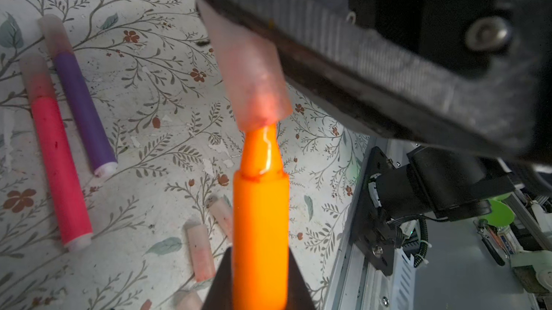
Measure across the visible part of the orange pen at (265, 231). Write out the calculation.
True span ≈ 1.4 cm
Opposite edges: (233, 231), (288, 232)
Span in pixels = √((288 - 233)² + (232 - 231)²) = 55 px
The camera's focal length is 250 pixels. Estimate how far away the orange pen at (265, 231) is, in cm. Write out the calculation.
Distance = focal length × true span / span in pixels = 250 × 1.4 / 55 = 6.4 cm
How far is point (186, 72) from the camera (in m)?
0.28
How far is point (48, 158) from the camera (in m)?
0.16
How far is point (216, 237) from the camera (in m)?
0.21
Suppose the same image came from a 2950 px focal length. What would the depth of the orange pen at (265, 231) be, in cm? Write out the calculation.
Distance = focal length × true span / span in pixels = 2950 × 1.4 / 55 = 75.1 cm
